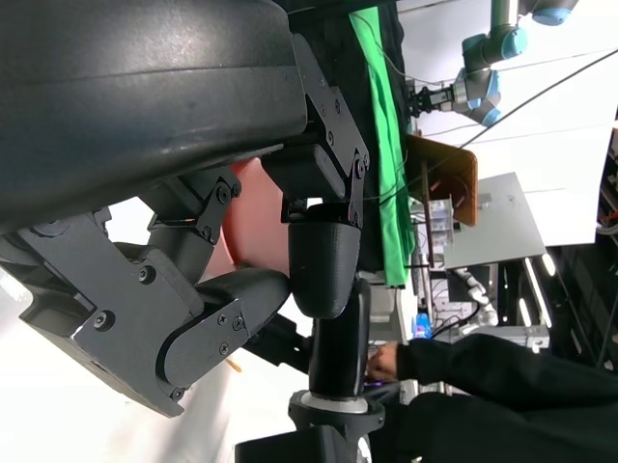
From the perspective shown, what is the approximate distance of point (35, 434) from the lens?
0.626 ft

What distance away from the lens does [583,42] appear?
5.953ft

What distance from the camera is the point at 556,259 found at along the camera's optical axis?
15.615ft

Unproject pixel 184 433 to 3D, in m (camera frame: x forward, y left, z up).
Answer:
(0.294, 0.100, -0.157)

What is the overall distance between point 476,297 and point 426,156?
1868 mm

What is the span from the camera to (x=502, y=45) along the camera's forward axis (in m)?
1.18

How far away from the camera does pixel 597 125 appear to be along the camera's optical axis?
6.605 ft

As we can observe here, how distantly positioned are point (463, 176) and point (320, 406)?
3.487 feet

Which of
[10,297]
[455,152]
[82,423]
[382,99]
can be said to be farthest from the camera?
[455,152]

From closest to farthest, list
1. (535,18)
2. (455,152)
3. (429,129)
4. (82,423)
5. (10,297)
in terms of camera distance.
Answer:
(10,297), (82,423), (455,152), (535,18), (429,129)

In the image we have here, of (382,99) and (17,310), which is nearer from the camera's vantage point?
(17,310)

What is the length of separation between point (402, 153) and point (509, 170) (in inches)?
51.64

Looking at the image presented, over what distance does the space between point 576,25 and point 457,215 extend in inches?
51.58

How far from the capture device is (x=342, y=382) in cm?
24.0

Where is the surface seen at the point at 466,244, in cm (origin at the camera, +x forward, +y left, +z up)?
(159.3, -63.5, -5.5)

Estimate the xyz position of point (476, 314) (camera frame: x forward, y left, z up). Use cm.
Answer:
(284.6, -121.0, -62.6)

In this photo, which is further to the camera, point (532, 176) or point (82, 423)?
point (532, 176)

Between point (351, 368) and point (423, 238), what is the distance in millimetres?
1232

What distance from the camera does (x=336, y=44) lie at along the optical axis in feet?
2.99

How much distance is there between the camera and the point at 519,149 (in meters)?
2.18

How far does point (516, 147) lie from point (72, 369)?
7.905ft

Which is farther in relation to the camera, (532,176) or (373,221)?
(532,176)

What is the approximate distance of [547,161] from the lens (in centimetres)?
218.6
